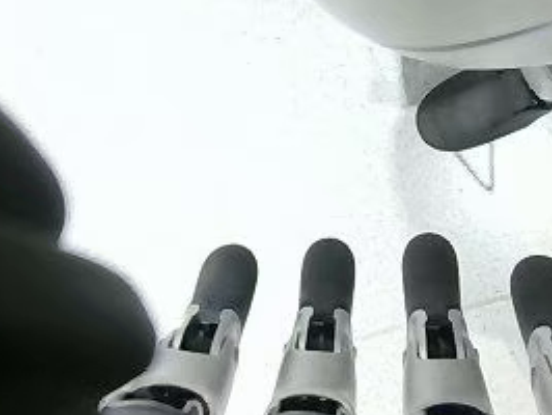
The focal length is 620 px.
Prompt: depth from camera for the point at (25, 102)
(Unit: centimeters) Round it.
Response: approx. 69 cm

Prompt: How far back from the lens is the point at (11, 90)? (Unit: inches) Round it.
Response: approx. 27 in

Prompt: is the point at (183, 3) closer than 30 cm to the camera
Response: no

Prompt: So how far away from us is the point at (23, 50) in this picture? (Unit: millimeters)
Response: approx. 687 mm

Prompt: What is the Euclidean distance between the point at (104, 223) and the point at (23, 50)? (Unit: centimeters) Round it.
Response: approx. 19 cm

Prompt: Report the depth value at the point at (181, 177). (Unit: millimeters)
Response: approx. 643 mm

